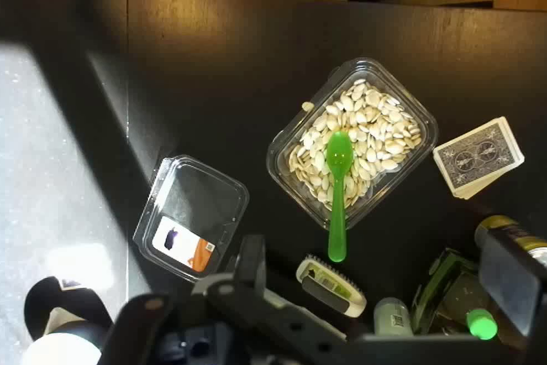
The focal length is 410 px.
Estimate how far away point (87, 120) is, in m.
0.607
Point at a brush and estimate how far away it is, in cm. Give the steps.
Location: (333, 284)
Edge pixels: (298, 266), (363, 309)
Apparent size = √((363 − 298)² + (309 − 266)²) = 78 px
True size ≈ 10.3 cm
Distance from the camera = focal length × true size / apparent size = 410 × 10.3 / 78 = 54.1 cm
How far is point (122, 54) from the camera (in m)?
0.581
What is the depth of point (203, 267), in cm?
60.7
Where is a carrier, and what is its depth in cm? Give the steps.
Location: (393, 318)
Edge pixels: (374, 317), (409, 316)
Apparent size = √((409 − 374)² + (317 − 316)²) = 35 px
True size ≈ 4.5 cm
Distance from the camera = focal length × true size / apparent size = 410 × 4.5 / 35 = 52.7 cm
